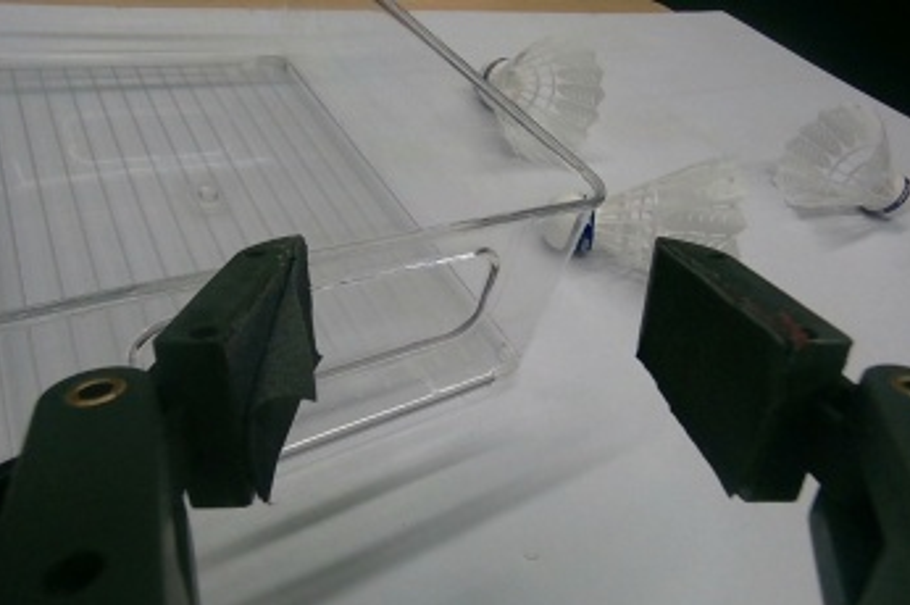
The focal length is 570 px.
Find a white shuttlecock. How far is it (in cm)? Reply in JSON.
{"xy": [835, 174], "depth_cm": 35.5}
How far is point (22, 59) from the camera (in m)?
0.274
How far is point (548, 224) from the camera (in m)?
0.143
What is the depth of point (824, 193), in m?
0.355
